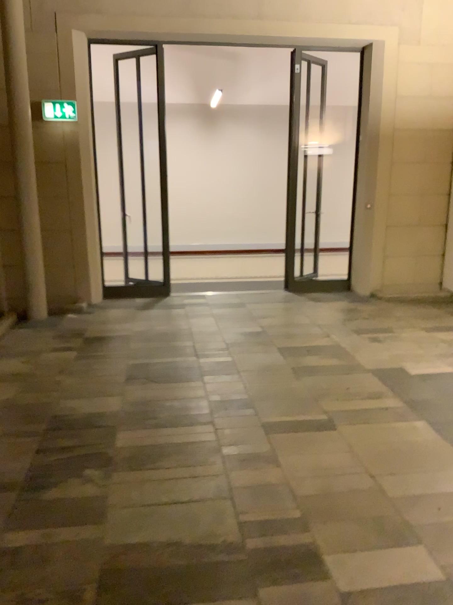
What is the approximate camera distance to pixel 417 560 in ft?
6.81

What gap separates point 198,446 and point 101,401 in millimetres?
916

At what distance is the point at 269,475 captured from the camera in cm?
266

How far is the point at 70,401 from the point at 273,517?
69.7 inches

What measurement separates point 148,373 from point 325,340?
1.81 metres

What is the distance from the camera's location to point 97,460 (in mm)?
2783

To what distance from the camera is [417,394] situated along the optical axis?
145 inches

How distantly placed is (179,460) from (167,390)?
0.97 metres

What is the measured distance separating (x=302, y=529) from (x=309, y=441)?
78 cm

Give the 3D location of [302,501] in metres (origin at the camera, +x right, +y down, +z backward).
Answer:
(0.37, 0.99, -2.44)

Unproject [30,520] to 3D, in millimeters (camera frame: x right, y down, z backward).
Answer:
(-884, 1015, -2297)

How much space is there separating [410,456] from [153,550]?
5.08 ft

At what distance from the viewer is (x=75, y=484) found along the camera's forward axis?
257cm

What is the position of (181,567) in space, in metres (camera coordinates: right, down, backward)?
(-0.18, 1.08, -2.03)

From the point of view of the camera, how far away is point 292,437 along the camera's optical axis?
120 inches

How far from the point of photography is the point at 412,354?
14.7 ft

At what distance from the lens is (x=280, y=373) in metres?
4.05

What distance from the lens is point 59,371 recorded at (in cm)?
404
